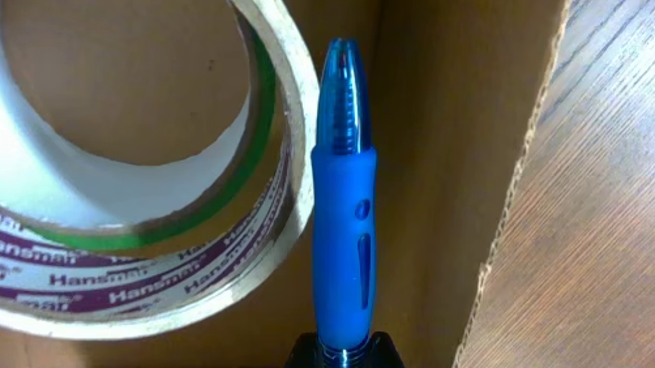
the surface at [85, 129] distance to camera: 15.3 centimeters
the surface at [137, 200] vs the surface at [22, 268] nearer: the surface at [22, 268]
the surface at [600, 227] or the surface at [579, 64] in front: the surface at [579, 64]
the surface at [128, 133] depth: 15.5 centimeters
depth reading for the surface at [543, 322]: 21.6 centimeters
distance the surface at [128, 133] to the surface at [600, 227]: 21.1 centimeters
